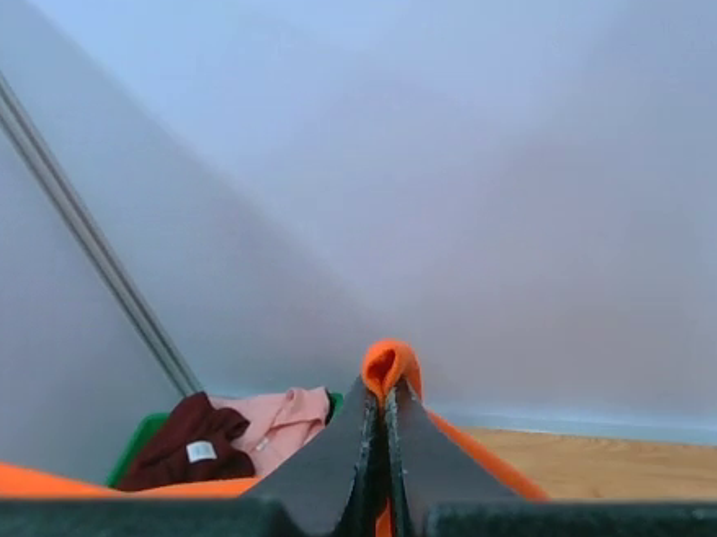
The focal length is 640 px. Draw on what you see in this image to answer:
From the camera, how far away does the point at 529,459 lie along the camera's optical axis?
2.702 feet

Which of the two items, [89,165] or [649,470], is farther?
[89,165]

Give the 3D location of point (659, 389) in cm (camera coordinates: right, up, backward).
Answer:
(37.8, -15.2, -76.9)

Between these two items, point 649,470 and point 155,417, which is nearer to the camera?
point 649,470

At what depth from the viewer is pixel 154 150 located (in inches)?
34.29

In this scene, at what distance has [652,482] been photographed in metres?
0.734

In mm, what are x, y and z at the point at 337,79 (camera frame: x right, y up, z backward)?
(-22, 204, -695)

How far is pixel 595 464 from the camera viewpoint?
78.3cm

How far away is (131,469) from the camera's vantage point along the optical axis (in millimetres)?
850

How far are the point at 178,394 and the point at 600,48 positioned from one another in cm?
93.3

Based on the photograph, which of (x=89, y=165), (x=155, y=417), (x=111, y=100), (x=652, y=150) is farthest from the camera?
(x=155, y=417)

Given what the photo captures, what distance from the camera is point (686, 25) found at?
1.737 feet

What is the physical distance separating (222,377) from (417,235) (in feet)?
1.792

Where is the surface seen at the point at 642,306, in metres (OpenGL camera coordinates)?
(0.325, -0.043, -0.707)

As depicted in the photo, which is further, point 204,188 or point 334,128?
point 204,188

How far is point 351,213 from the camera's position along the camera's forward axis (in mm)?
798

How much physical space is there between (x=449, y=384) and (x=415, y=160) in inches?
14.17

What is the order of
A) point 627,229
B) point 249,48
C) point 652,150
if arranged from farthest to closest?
1. point 249,48
2. point 627,229
3. point 652,150

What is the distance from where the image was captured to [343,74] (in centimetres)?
68.9

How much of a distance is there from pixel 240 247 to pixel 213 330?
0.219 m

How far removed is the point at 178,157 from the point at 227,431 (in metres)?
0.385

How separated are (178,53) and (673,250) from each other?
1.966 ft

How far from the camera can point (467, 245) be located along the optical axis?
0.756 meters
